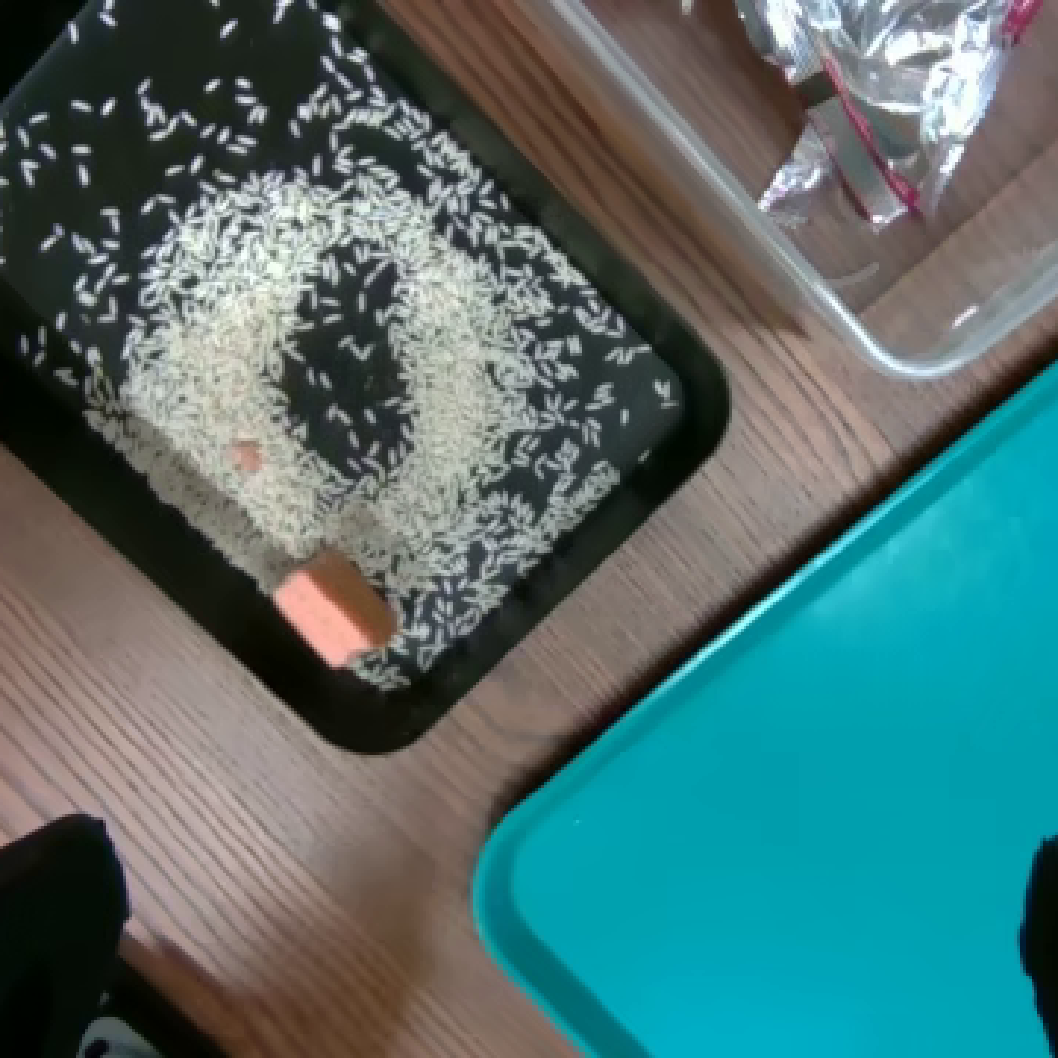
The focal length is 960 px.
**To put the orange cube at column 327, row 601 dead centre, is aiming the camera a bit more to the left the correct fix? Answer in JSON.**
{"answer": "yes"}

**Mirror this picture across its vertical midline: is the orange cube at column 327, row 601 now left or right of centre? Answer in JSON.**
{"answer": "right"}

